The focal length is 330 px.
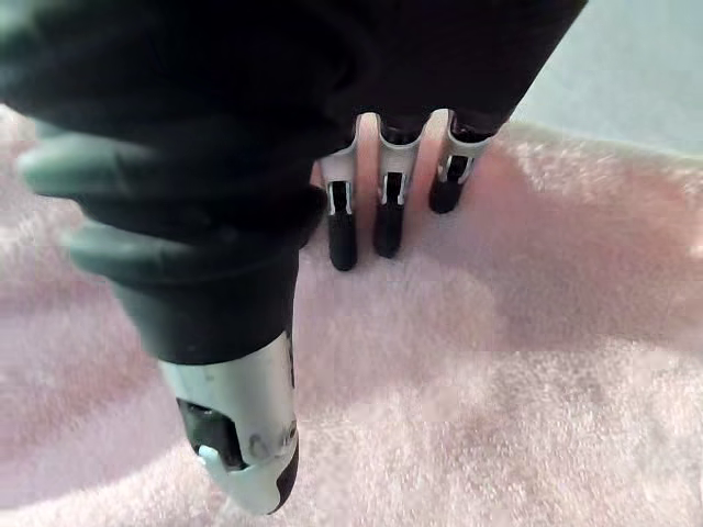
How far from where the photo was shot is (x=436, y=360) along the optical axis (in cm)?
16.0

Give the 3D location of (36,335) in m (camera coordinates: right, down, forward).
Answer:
(-0.151, 0.030, 0.161)

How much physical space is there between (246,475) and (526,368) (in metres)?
0.137

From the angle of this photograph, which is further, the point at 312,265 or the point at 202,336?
the point at 312,265

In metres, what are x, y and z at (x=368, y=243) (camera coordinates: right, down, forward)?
(0.012, -0.016, 0.165)

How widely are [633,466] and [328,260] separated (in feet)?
0.555

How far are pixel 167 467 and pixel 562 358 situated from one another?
193 mm

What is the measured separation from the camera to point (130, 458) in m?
0.156

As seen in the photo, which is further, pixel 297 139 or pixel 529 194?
pixel 529 194

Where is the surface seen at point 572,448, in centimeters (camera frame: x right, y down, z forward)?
(10.4, 7.9, 15.0)

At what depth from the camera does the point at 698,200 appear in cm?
15.5

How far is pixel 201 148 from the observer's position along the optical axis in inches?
1.69

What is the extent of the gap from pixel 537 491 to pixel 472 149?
0.152 m

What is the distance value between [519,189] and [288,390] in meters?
0.152

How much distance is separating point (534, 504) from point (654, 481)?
0.185 ft

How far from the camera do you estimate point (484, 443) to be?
0.152 m

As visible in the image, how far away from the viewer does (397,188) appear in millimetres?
139

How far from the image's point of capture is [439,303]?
0.163 metres

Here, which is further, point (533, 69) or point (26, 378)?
point (26, 378)

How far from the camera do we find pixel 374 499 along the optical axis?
14.9 centimetres

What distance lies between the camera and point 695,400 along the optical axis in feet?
0.492
